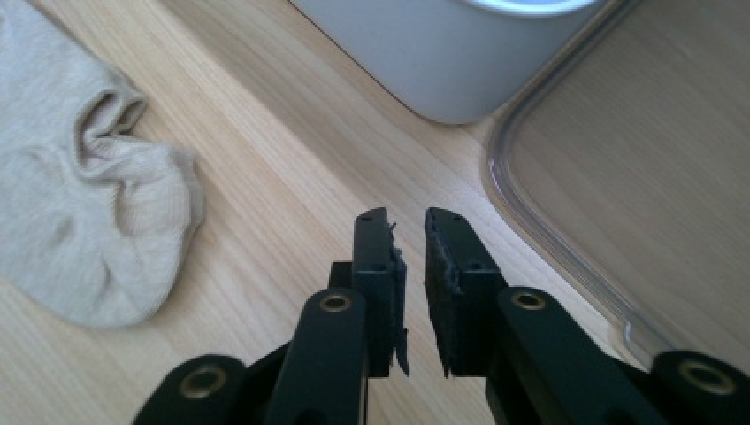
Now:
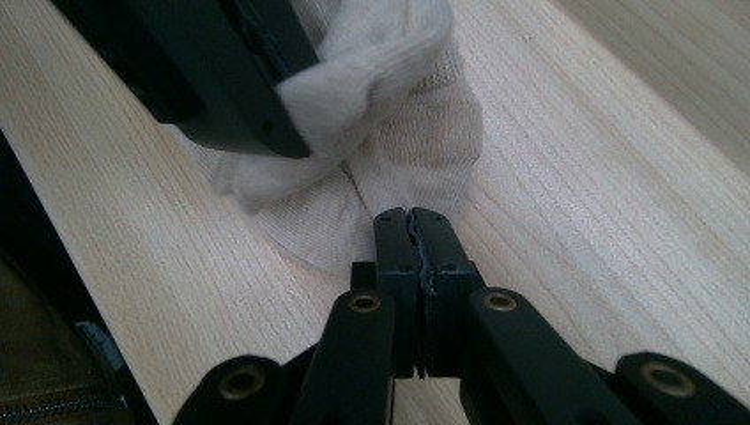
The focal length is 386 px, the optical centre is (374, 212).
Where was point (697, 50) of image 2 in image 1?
[310, 91]
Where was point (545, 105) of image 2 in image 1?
[206, 136]
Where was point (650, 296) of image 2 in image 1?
[268, 260]
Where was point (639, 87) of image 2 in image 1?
[271, 119]
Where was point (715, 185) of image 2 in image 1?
[314, 182]
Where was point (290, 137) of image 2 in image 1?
moved
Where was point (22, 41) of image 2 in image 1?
out of view
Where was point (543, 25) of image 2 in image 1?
[209, 78]
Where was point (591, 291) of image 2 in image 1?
[230, 262]
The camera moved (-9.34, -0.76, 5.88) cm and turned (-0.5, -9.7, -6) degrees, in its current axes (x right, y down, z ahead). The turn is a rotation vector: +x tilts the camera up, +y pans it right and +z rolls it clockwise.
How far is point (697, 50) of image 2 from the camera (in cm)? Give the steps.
In image 1: (310, 91)
Lens distortion: small
Corrected for the turn = (310, 91) rotated by (0.5, 9.7, 6) degrees = (389, 86)
Disparity in x = 389 - 697 = -308 px
Pixels from centre = 389 - 374 = 15 px
Depth = (focal length * move right - pixels from centre * move ahead) / disparity = (386 * (-9.34) - 15 * 5.88) / (-308) = (-3605.24 - 88.2) / (-308) = -3693.44 / (-308) = 12.0 cm
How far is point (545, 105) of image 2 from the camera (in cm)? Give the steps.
In image 1: (206, 136)
Lens distortion: small
Corrected for the turn = (206, 136) rotated by (0.5, 9.7, 6) degrees = (287, 124)
Disparity in x = 287 - 545 = -258 px
Pixels from centre = 287 - 374 = -87 px
Depth = (focal length * move right - pixels from centre * move ahead) / disparity = (386 * (-9.34) - (-87) * 5.88) / (-258) = (-3605.24 - (-511.56)) / (-258) = -3093.68 / (-258) = 12.0 cm
